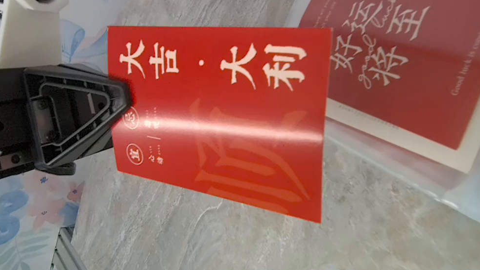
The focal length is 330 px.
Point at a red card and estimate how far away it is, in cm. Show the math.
Location: (221, 130)
Edges: (212, 194), (219, 27)
Size in pixels = √((219 - 212)² + (194 - 27)²) = 167 px
Actual size ≈ 8.9 cm
Depth = focal length × actual size / size in pixels = 330 × 8.9 / 167 = 17.6 cm
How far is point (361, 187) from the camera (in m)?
0.26
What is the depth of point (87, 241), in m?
0.60
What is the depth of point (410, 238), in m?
0.23
